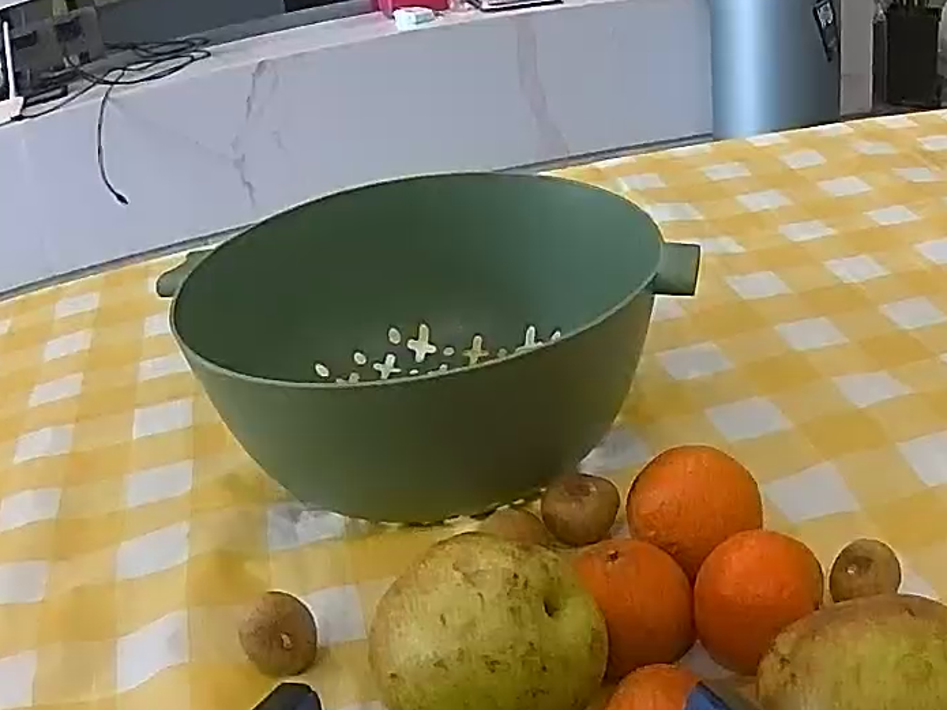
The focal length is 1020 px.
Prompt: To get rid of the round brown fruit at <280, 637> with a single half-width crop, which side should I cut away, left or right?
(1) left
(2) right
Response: (1)

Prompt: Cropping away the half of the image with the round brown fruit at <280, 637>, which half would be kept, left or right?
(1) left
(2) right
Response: (2)

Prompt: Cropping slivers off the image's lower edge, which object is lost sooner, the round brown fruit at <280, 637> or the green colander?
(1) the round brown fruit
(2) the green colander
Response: (1)

